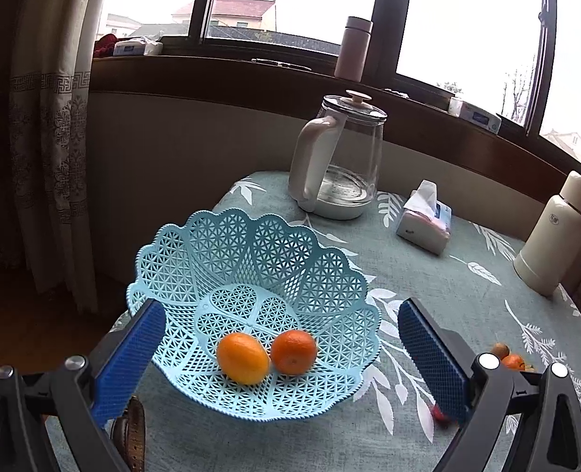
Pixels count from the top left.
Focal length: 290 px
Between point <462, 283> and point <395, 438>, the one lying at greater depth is point <462, 283>.
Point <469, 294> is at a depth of 0.372 m.
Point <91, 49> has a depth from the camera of 0.548 m.
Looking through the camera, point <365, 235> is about 0.456 m away.
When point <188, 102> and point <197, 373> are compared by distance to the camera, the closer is point <197, 373>.
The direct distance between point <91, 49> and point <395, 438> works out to 1.021 m.
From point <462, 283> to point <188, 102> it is 0.726 m.
